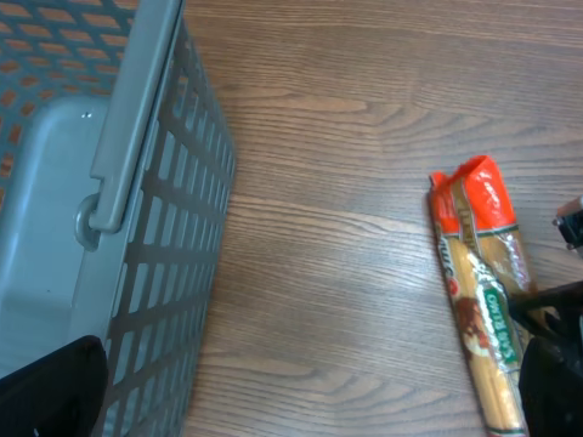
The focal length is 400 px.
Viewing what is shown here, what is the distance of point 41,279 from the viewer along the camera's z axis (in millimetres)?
436

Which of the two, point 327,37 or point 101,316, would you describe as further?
point 327,37

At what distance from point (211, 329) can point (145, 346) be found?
18.4cm

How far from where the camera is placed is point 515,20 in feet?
1.369

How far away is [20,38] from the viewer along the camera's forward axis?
0.341 m

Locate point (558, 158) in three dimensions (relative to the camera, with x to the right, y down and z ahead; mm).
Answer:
(275, -62, 392)

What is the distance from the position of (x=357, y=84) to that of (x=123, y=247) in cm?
34.5

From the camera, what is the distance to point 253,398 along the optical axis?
1.307 ft

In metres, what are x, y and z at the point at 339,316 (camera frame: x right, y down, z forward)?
(0.049, 0.099, 0.398)

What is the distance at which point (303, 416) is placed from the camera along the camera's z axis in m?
0.390

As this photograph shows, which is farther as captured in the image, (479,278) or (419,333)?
(419,333)

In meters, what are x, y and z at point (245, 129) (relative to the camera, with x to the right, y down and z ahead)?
(-0.049, -0.098, 0.437)

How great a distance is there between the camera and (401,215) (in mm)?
404

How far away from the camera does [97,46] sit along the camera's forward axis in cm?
33.6

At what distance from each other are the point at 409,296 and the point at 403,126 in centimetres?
17.8

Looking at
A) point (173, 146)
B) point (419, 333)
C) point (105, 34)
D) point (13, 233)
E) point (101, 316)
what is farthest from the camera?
point (13, 233)

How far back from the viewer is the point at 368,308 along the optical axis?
15.58 inches

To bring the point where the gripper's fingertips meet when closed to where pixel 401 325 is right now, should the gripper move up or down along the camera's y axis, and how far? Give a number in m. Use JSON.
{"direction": "down", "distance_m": 0.074}

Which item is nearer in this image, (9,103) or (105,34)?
(105,34)

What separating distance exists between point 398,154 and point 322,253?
131 millimetres

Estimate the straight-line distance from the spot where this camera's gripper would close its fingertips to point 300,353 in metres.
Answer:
0.320

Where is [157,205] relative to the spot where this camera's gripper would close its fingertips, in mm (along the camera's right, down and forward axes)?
(-77, -41, 126)

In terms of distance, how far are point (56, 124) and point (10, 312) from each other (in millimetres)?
214

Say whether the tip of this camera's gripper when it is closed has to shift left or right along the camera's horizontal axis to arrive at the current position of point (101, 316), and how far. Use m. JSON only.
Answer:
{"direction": "left", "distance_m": 0.076}

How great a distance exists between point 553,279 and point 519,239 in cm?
8.0

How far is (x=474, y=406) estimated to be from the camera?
37.1 cm

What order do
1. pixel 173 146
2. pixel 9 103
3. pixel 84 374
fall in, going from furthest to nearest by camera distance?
pixel 9 103 > pixel 173 146 > pixel 84 374
